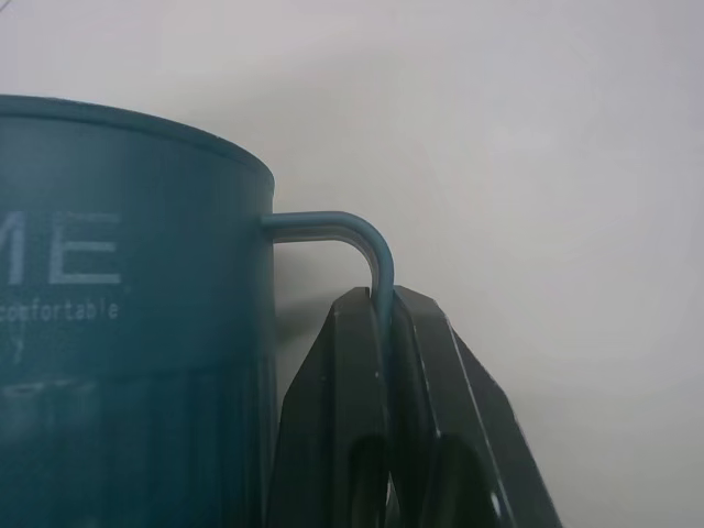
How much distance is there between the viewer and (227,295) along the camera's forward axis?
0.076 meters

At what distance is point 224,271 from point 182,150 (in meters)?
0.022

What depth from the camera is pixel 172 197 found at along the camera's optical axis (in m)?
0.071

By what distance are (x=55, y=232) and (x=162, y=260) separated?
15 mm

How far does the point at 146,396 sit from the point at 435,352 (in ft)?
0.146

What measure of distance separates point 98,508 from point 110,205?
0.044 m

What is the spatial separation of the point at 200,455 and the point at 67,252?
37mm

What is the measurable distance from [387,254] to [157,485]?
5.5 centimetres

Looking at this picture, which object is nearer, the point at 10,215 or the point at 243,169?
the point at 10,215

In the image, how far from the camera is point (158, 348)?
6.6cm

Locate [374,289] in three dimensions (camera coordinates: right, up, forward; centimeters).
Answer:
(0.4, -0.5, 8.6)

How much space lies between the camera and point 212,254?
0.247ft

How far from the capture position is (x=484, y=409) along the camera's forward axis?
0.061 m

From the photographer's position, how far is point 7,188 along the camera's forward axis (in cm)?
6.1

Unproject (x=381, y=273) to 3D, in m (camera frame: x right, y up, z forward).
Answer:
(0.006, -0.002, 0.085)

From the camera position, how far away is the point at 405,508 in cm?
6.6

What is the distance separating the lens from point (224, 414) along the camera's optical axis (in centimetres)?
7.2

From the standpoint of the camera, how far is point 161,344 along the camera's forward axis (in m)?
0.067

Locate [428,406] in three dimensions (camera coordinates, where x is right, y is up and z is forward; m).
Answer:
(0.011, -0.020, 0.060)
